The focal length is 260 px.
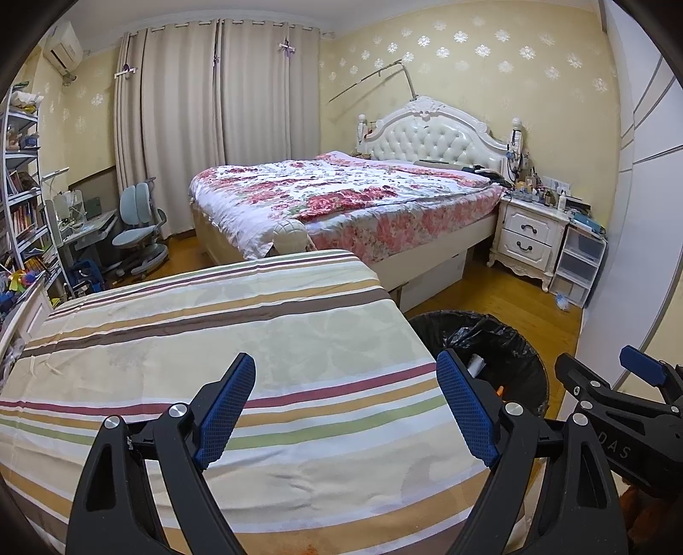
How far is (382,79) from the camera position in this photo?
2.24 meters

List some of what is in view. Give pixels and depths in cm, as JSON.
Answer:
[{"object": "striped cloth", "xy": [213, 341], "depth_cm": 28.5}, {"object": "bin", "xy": [504, 341], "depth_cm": 39.3}, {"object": "desk chair", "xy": [136, 230], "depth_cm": 174.3}]

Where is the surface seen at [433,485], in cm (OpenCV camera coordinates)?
(6.7, 15.0, 14.8)

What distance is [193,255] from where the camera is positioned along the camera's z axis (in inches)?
81.63

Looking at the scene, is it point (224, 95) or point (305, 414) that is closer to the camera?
point (305, 414)

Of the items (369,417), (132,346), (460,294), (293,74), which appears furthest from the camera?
(293,74)

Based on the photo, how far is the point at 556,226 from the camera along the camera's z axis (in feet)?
4.17

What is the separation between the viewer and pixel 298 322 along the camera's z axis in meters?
0.32

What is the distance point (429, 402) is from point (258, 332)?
8.20 inches

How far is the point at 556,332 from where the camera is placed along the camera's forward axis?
1.12 metres

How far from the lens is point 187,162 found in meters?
2.13

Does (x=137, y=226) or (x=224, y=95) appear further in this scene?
(x=224, y=95)

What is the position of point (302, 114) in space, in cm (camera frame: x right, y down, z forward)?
(-52.8, -215.3, 271.7)

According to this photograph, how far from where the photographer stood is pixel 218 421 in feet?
0.24

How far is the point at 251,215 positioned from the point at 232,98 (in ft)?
8.03

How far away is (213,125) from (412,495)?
120.93 inches

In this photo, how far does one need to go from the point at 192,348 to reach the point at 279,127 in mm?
3108

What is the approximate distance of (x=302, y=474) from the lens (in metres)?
0.16
